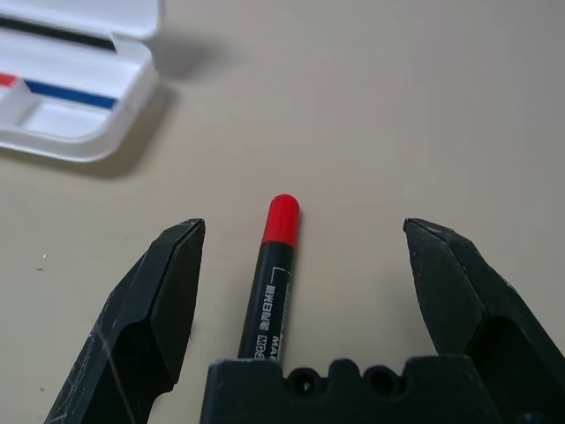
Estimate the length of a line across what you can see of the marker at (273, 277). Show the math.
Actual size ≈ 1.7 cm
Opposite edges: (255, 275), (290, 280)
Apparent size = √((290 − 255)² + (280 − 275)²) = 35 px
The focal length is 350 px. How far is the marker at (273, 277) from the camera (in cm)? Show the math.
Distance from the camera = focal length × actual size / apparent size = 350 × 1.7 / 35 = 17.0 cm
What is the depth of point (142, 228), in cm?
18.5
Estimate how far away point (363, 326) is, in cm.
16.8
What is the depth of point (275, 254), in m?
0.170
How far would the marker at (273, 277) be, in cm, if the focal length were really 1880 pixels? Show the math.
Distance from the camera = focal length × actual size / apparent size = 1880 × 1.7 / 35 = 91.3 cm
